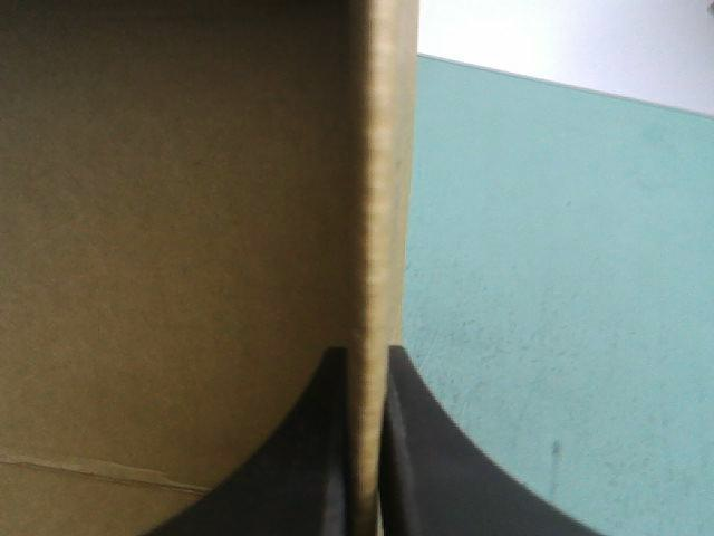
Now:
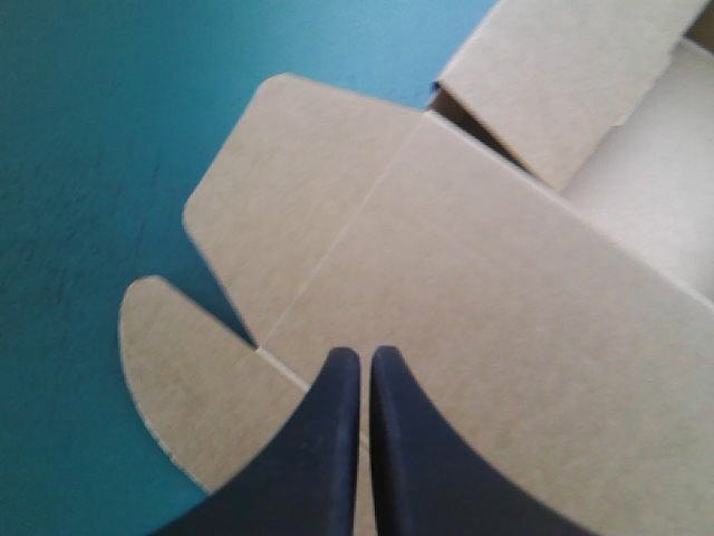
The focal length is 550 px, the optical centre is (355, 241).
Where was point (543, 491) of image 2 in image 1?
out of view
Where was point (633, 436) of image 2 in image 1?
out of view
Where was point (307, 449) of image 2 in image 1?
on the gripper
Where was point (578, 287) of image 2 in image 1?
out of view
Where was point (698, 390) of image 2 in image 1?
out of view
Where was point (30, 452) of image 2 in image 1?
out of view
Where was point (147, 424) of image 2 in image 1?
out of view
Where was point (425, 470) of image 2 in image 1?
on the gripper
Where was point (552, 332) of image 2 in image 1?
out of view
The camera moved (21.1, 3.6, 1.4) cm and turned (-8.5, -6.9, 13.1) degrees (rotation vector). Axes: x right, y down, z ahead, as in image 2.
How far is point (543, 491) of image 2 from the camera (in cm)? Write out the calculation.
Match in image 1: out of view, so can't triangulate
Estimated depth: about 29.9 cm
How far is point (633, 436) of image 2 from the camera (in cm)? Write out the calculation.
Match in image 1: out of view, so can't triangulate
Estimated depth: about 28.9 cm
